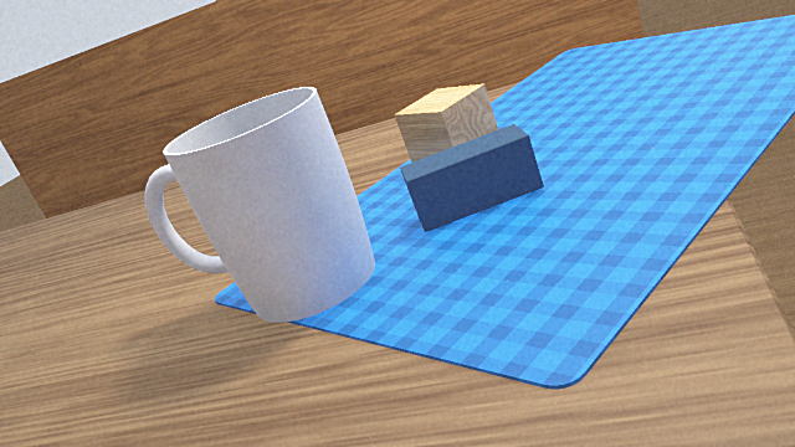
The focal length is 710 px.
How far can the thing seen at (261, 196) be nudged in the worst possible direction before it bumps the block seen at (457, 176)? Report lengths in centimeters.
3.0 cm

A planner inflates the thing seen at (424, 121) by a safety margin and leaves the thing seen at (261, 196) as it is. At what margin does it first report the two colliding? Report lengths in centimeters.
9.5 cm

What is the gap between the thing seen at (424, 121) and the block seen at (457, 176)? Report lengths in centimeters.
4.0 cm

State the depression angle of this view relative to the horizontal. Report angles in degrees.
22°

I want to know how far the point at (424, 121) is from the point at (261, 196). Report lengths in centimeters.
17.2 cm

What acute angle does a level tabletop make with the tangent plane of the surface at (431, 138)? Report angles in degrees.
90°

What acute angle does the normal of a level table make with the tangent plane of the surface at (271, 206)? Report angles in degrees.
1°

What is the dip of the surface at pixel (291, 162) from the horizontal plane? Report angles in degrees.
90°

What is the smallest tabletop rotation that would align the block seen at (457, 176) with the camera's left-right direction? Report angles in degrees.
7°

